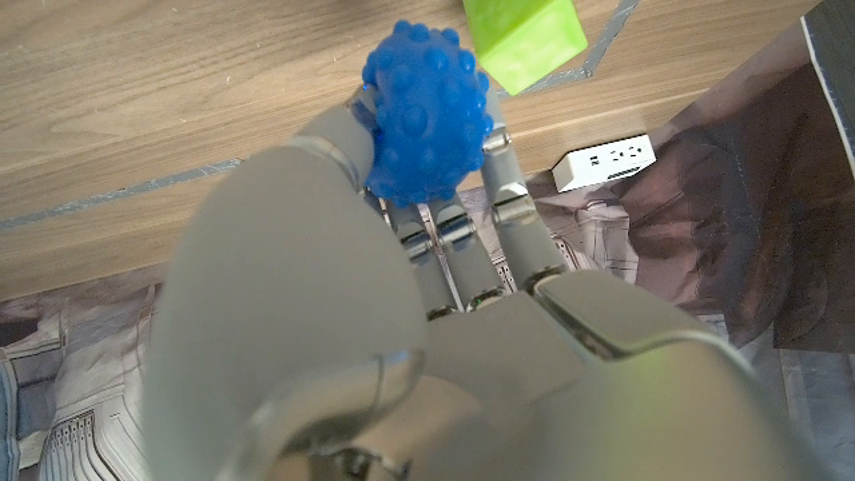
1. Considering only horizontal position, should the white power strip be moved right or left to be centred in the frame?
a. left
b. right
a
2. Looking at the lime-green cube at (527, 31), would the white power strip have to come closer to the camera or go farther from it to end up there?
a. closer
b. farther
a
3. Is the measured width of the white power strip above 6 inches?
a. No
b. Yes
a
